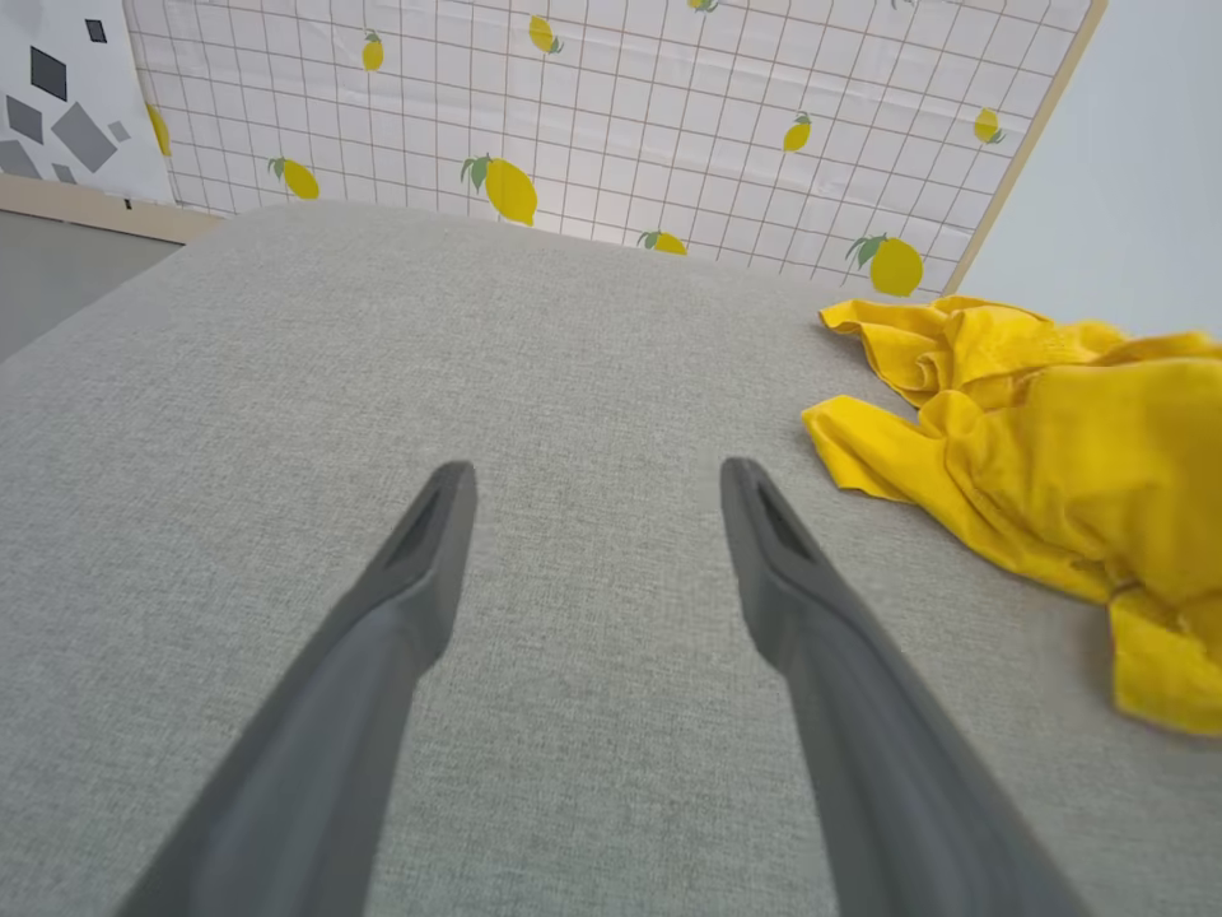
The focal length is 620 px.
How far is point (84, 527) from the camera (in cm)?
20.8
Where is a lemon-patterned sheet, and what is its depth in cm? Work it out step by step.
Position in the image: (770, 135)
Opposite edges: (163, 149), (1025, 149)
Size in pixels = 1025 - 163 = 862 px
Physical size: about 122.8 cm
Distance = focal length * physical size / size in pixels = 620 * 122.8 / 862 = 88.3 cm
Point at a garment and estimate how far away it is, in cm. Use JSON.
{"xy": [1155, 469], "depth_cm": 19.7}
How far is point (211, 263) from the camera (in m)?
0.365
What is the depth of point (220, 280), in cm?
34.4
